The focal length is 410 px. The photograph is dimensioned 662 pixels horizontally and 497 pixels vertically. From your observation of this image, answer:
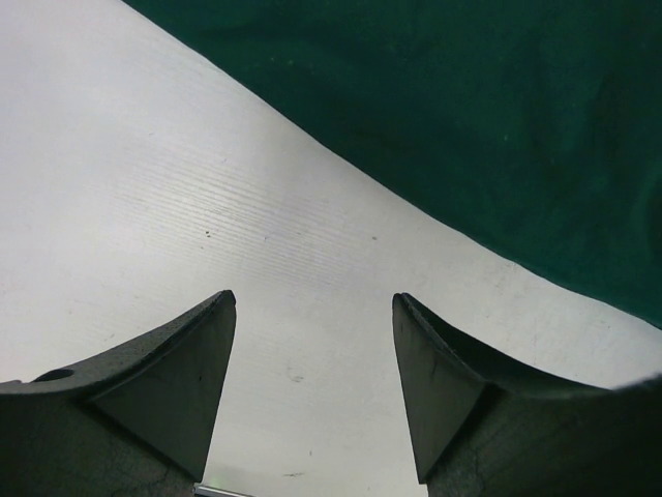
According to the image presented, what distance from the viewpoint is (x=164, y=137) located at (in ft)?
0.816

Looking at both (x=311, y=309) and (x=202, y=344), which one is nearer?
(x=202, y=344)

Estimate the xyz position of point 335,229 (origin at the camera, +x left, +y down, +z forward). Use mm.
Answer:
(-5, -16, 278)

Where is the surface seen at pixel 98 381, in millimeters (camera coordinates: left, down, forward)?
(39, 22, 69)

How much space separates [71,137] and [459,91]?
0.234 metres

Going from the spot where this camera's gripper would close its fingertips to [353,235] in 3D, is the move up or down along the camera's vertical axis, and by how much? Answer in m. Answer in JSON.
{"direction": "up", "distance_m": 0.029}

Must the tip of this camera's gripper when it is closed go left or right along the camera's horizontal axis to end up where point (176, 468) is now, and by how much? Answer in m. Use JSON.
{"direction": "left", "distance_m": 0.030}

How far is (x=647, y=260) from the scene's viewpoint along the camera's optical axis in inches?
10.34

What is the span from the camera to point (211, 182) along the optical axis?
0.261m

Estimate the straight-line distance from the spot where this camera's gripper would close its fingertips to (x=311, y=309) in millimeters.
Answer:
153

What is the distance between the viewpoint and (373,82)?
0.235 metres

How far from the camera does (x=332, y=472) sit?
36.3 centimetres

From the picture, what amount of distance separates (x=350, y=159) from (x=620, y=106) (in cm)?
15.4

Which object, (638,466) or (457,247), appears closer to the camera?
(638,466)

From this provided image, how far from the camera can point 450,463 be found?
0.266 feet

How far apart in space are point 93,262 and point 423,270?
0.230m

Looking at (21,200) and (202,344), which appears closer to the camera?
(202,344)

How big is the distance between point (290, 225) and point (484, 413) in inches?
8.75

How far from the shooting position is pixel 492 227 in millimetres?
258

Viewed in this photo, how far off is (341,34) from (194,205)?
5.40 inches

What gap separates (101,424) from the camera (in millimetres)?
63

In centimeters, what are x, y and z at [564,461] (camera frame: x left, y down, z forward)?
(-2.8, 2.5, 4.8)

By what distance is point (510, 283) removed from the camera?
30.3 centimetres

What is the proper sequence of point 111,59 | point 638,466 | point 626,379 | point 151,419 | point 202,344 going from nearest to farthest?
point 638,466, point 151,419, point 202,344, point 111,59, point 626,379

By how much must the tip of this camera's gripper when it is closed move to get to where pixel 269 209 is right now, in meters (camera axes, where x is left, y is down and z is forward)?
(0.034, -0.046, 0.121)

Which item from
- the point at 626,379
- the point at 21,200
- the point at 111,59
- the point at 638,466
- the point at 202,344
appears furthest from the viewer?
the point at 626,379

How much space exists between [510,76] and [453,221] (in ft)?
0.295
